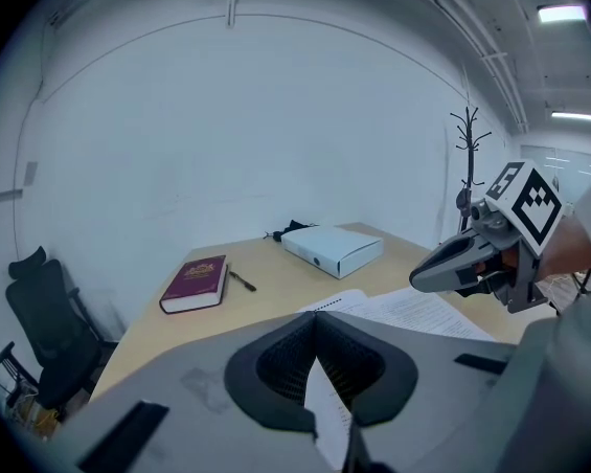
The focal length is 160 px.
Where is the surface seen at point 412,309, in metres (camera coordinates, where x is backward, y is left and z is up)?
(-0.251, -0.231, -0.148)

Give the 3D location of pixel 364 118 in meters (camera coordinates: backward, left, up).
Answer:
(-0.765, -0.402, 0.715)

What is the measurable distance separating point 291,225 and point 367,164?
0.599 metres

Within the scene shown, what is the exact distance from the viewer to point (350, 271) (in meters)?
0.430

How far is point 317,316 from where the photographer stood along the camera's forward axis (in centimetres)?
9.9

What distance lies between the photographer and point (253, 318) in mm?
313

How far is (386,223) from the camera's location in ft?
3.332

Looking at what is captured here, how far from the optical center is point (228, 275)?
0.491 meters

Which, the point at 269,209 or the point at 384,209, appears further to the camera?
the point at 384,209

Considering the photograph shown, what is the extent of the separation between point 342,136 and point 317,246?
0.690 meters

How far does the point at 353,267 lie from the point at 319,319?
0.366 metres

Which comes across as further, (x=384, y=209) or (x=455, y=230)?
(x=455, y=230)

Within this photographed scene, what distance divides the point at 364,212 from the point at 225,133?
901mm

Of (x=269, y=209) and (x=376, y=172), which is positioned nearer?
(x=269, y=209)

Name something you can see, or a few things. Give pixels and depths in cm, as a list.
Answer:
- open pages [423, 312]: 23.6 cm

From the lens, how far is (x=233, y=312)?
0.334m

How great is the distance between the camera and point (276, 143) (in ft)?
2.355

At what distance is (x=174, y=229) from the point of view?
0.716 meters
